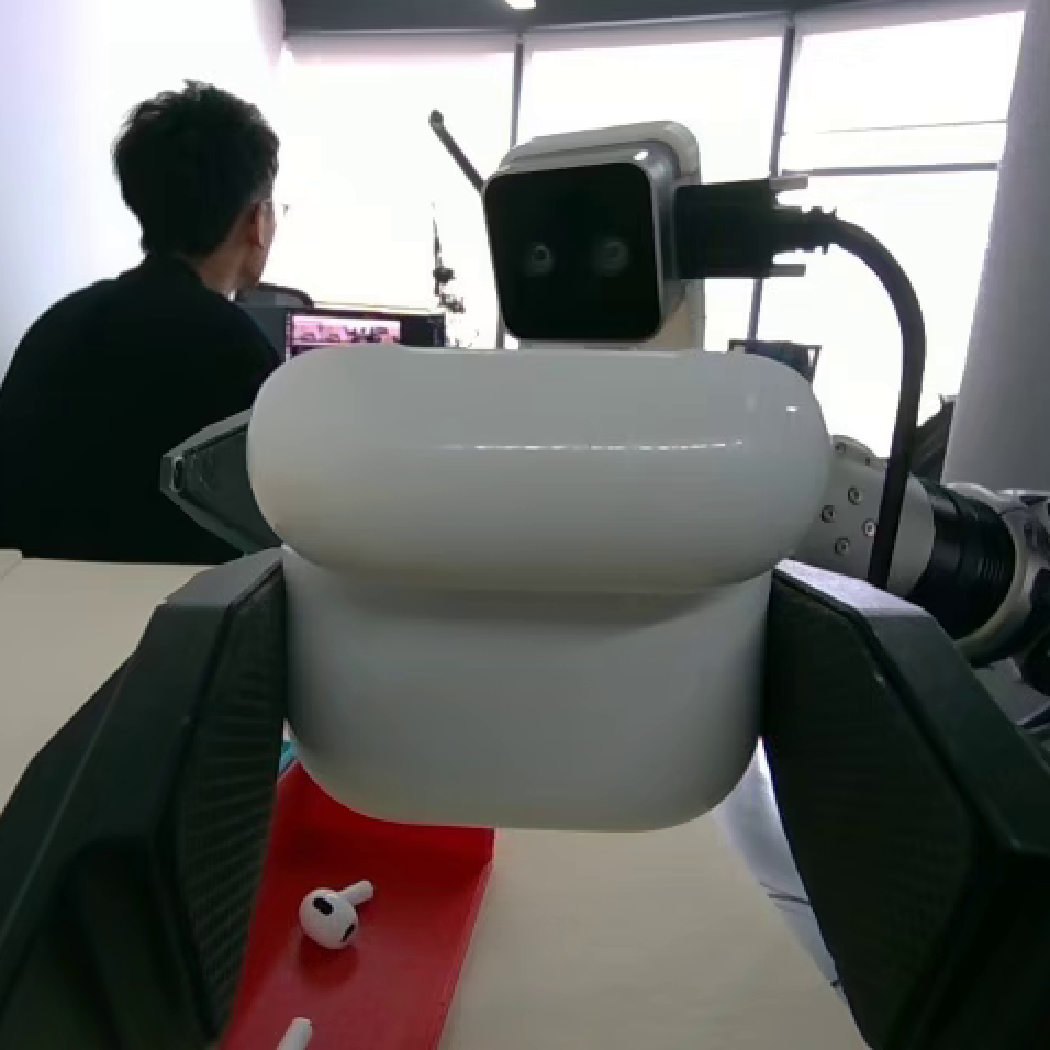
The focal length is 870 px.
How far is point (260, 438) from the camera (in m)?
0.08
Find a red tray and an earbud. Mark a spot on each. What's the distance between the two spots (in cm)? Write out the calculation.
Red tray: at (376, 993), depth ≈ 29.1 cm
Earbud: at (326, 912), depth ≈ 31.0 cm
Difference across the image ≈ 2.7 cm
Depth difference = 31.0 - 29.1 = 1.9 cm
Distance = √(difference across the image² + depth difference²) = √(2.7² + 1.9²) = 3.3 cm
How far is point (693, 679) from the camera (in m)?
0.09
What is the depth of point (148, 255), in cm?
99.4
